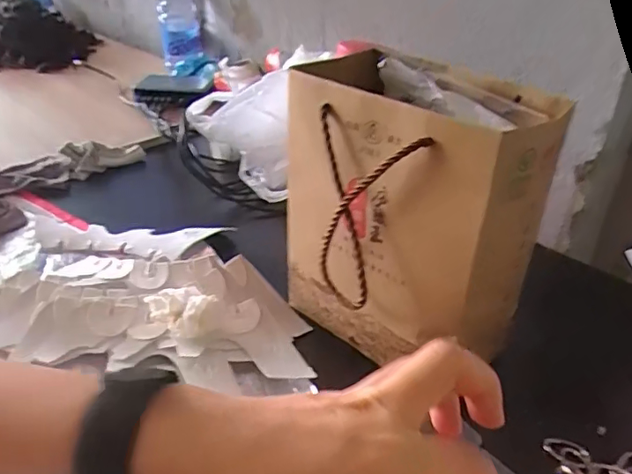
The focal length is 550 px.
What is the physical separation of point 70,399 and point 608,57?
1.629 ft

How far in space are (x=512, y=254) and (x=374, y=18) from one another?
0.62m

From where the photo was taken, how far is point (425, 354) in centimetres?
23.9

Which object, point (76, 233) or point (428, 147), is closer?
point (428, 147)

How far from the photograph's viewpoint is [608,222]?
64.1 centimetres

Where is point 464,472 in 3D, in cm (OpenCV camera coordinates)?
(6.0, 9.6, 22.4)

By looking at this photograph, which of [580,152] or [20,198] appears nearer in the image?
[580,152]

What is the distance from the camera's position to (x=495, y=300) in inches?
14.93

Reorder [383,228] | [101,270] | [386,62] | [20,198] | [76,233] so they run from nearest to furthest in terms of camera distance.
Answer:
[383,228]
[386,62]
[101,270]
[76,233]
[20,198]

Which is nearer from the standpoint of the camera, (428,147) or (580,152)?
(428,147)

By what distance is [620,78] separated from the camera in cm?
49.3

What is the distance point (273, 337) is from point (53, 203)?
1.190 ft

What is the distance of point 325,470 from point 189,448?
5.2cm

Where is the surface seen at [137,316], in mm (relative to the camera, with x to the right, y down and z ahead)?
(-148, 66, 459)

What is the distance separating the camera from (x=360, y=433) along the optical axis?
0.692 ft

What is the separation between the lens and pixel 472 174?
31.7 centimetres

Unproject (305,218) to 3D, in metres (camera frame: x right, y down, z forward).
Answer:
(-0.008, -0.014, 0.431)

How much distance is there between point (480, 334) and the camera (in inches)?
15.14

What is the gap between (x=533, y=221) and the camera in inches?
14.24

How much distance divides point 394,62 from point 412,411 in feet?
0.93

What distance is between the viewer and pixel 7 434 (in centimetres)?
21.7

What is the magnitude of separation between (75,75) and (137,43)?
31.1 centimetres

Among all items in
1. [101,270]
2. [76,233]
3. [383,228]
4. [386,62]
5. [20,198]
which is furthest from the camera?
[20,198]
